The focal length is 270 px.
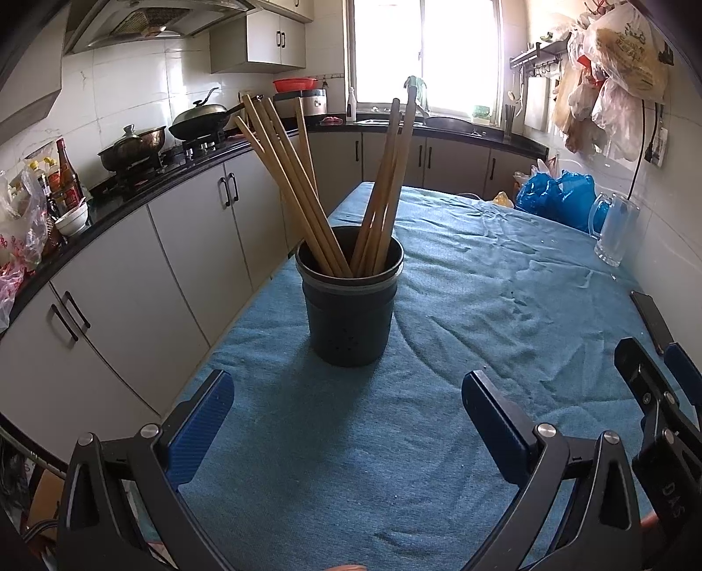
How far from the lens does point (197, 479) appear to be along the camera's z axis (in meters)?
0.15

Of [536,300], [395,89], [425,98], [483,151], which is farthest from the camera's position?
[395,89]

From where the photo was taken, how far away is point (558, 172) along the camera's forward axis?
0.91 m

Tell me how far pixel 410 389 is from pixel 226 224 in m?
1.03

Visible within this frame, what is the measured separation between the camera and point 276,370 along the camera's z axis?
0.746 ft

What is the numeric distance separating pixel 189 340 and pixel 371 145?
1.36 metres

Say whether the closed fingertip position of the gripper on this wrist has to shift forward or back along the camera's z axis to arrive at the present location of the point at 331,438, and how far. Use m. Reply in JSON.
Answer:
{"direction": "forward", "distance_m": 0.052}

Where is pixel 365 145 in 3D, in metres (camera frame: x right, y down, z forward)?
(0.097, -0.852, 1.380)

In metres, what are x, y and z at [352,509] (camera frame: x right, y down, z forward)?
(0.003, 0.146, 0.140)

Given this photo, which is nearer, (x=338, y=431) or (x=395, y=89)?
(x=338, y=431)

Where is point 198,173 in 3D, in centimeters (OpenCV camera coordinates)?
(-53.4, -42.7, 77.8)

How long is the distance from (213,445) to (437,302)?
268mm

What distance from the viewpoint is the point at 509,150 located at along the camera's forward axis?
111.6cm

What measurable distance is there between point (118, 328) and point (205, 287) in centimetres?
42.1

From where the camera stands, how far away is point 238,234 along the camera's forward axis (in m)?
1.10

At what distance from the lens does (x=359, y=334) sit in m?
0.21

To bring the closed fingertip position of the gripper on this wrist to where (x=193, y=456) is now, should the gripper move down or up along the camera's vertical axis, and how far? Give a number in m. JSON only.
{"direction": "down", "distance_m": 0.020}

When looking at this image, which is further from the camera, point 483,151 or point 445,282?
point 483,151

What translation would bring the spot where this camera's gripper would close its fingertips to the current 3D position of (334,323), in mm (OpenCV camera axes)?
(-11, -13, 69)

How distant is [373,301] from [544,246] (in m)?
0.43

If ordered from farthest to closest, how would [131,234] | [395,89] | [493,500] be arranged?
[395,89] → [131,234] → [493,500]

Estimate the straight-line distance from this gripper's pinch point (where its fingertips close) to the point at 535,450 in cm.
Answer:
9.4

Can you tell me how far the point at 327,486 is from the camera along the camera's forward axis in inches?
6.02

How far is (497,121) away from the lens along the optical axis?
1425 millimetres

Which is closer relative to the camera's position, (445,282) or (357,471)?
(357,471)

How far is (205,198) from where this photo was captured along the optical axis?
2.786 feet

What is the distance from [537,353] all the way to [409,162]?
1402 mm
